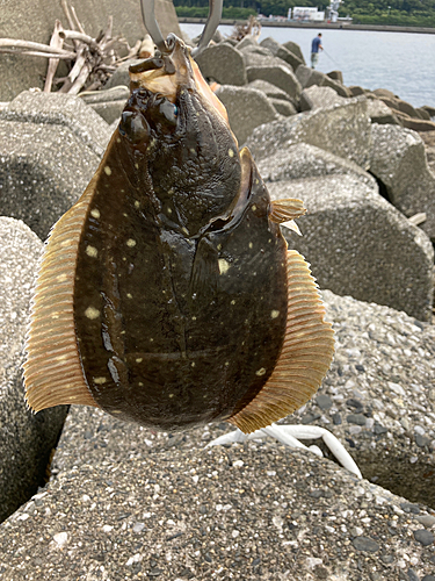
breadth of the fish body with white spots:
18.9 centimetres
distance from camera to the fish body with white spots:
51.7 centimetres
